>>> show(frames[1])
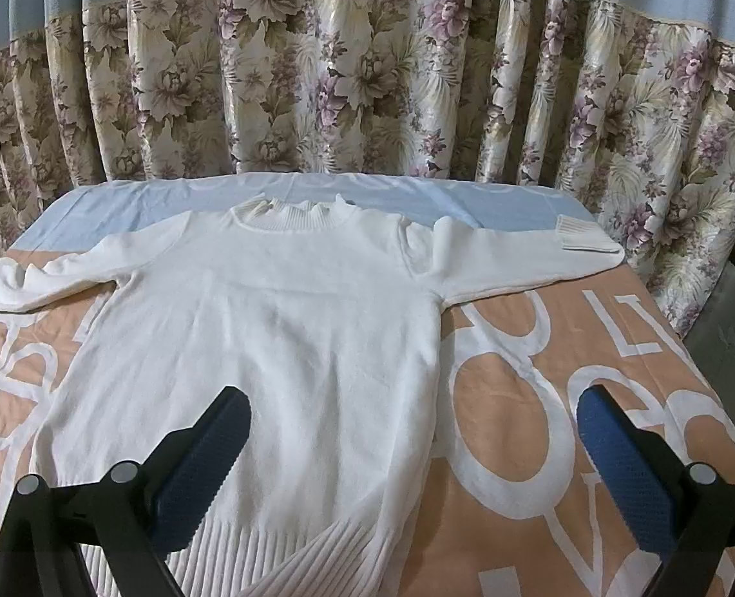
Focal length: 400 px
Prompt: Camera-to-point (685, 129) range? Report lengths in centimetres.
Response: About 54.7 centimeters.

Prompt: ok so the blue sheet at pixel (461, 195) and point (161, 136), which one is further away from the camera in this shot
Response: Point (161, 136).

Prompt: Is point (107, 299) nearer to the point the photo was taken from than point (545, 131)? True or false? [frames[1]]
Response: True.

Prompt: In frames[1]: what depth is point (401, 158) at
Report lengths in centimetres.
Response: About 85.8 centimeters.

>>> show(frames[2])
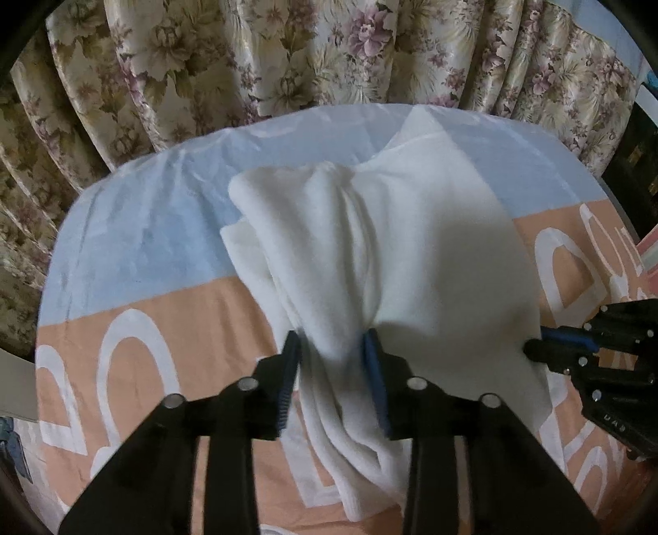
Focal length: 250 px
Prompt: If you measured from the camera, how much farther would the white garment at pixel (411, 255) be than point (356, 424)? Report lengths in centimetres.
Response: About 3.1 centimeters.

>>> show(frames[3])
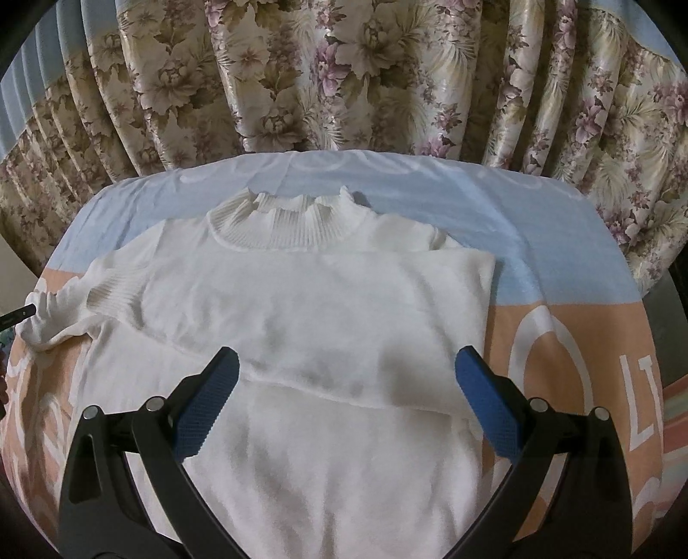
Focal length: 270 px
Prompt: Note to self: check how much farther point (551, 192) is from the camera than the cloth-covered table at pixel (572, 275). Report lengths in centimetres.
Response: About 8.3 centimeters.

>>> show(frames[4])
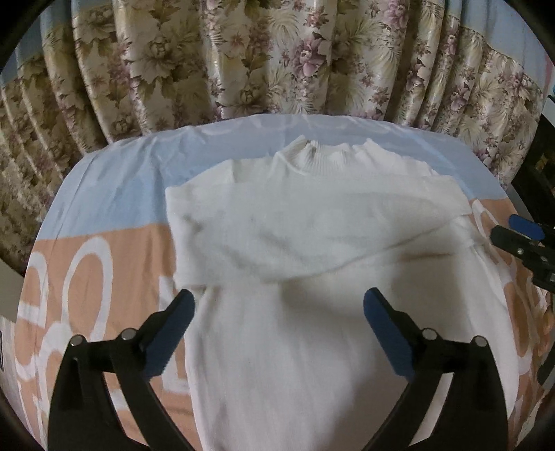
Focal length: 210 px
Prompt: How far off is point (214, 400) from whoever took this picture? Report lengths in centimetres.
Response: About 11.8 centimeters.

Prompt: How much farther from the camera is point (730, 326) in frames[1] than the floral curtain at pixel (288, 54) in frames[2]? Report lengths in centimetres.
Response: 30.1 centimeters.

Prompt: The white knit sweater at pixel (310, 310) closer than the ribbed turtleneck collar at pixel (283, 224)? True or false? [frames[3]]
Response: True.

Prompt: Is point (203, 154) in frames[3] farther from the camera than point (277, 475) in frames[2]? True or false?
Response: True.

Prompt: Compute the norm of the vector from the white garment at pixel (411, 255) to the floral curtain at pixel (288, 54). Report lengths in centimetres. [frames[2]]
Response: About 50.6 centimeters.

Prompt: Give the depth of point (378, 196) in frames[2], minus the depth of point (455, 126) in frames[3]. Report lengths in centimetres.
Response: -25.0 centimeters.

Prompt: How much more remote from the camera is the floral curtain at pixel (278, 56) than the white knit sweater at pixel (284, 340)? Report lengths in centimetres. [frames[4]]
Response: About 28.3 centimeters.

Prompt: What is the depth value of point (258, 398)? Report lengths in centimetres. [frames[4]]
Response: About 12.2 centimeters.

